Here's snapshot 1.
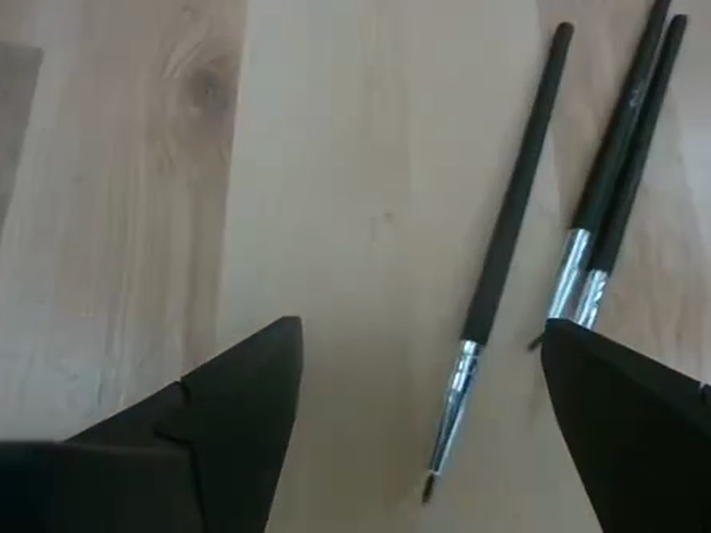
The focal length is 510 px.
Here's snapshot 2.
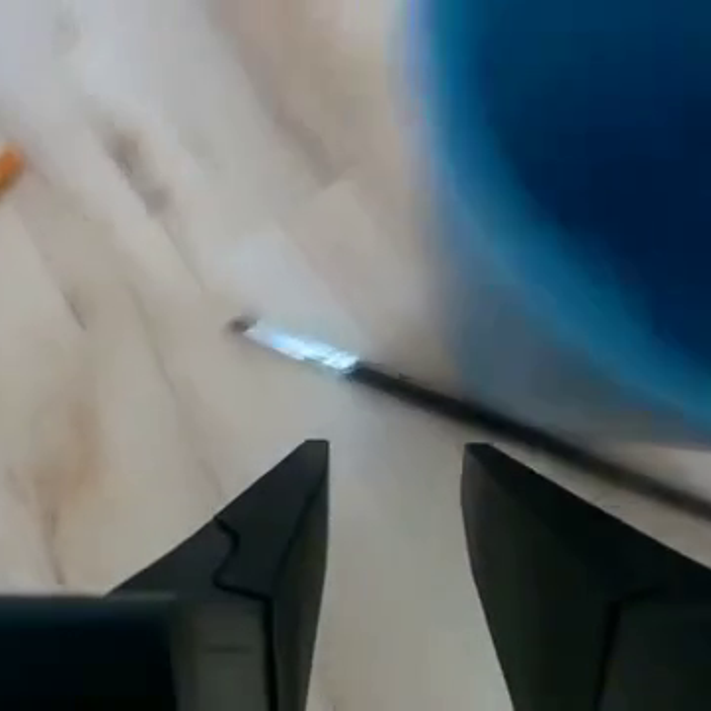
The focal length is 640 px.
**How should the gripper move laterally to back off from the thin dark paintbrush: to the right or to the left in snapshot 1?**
left

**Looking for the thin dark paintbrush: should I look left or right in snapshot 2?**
right

